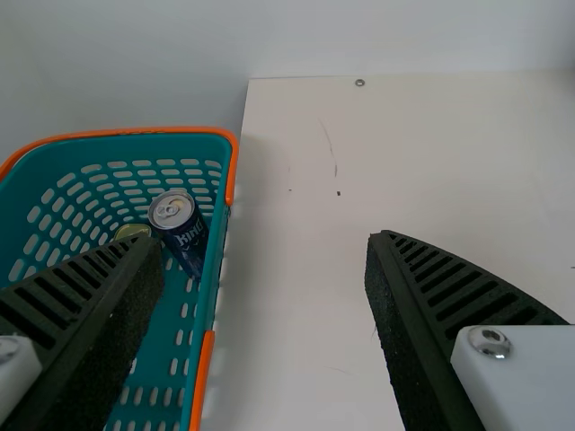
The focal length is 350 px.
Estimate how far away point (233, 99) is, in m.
0.58
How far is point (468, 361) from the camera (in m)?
0.07
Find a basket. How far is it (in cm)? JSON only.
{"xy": [221, 224], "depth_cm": 33.8}
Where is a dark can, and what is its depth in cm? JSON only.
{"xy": [184, 240], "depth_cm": 40.8}
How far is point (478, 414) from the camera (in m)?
0.06
